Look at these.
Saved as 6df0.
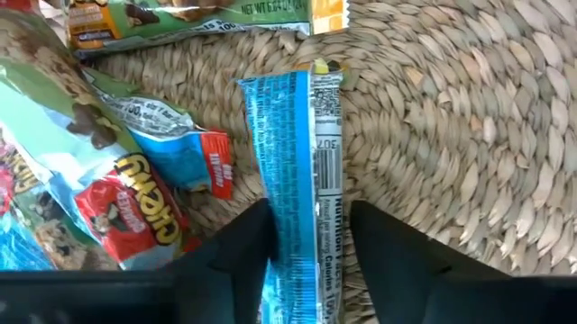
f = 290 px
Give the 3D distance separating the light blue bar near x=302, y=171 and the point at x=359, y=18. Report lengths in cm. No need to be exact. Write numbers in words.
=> Seven centimetres.
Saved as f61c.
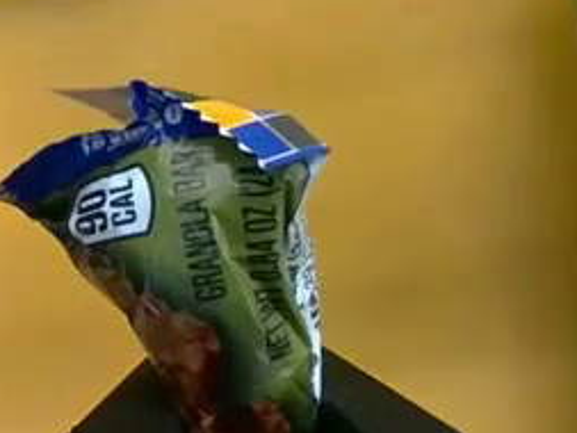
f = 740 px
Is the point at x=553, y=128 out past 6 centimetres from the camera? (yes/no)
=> Yes.
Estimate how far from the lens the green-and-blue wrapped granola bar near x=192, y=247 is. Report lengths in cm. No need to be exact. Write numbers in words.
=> Seven centimetres.
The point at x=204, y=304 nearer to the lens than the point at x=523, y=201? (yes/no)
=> Yes.
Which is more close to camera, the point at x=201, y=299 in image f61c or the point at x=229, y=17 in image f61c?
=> The point at x=201, y=299 in image f61c.
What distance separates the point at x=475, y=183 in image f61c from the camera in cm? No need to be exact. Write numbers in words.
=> Fifteen centimetres.
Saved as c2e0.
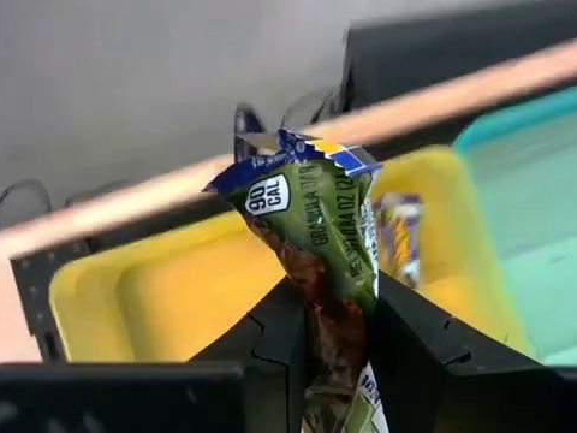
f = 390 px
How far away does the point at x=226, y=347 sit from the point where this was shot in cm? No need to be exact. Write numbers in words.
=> Six centimetres.
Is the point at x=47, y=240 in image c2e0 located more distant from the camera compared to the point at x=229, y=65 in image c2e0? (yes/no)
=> No.
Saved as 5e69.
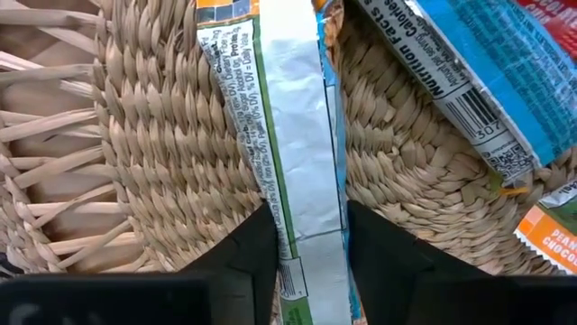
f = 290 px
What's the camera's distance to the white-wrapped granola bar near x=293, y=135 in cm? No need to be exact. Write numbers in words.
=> Eight centimetres.
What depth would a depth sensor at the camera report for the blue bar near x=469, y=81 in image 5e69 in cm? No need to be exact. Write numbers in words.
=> Eight centimetres.
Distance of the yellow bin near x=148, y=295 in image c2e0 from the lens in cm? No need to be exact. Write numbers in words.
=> Thirty-one centimetres.
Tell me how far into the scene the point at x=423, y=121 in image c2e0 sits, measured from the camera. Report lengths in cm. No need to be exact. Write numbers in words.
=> Thirty-one centimetres.
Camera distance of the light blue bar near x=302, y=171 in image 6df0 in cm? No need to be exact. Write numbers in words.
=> Nine centimetres.
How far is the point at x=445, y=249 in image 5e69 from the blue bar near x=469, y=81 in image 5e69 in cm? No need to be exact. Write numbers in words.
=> Seven centimetres.
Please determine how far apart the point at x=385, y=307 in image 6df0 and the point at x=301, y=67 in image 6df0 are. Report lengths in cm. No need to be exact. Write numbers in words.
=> Nine centimetres.
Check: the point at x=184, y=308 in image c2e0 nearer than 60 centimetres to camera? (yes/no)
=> Yes.
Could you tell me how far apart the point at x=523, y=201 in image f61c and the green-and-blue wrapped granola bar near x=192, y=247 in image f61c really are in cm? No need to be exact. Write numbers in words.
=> Nine centimetres.
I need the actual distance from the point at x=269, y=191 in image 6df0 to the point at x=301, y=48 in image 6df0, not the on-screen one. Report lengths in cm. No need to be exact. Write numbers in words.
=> Six centimetres.
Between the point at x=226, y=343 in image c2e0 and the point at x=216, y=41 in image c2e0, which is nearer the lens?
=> The point at x=226, y=343 in image c2e0.
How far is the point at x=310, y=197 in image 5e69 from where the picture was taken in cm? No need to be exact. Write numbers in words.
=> Eight centimetres.
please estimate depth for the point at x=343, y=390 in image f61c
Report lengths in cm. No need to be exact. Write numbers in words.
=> Nine centimetres.
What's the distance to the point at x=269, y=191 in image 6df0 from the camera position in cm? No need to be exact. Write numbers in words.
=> Nine centimetres.
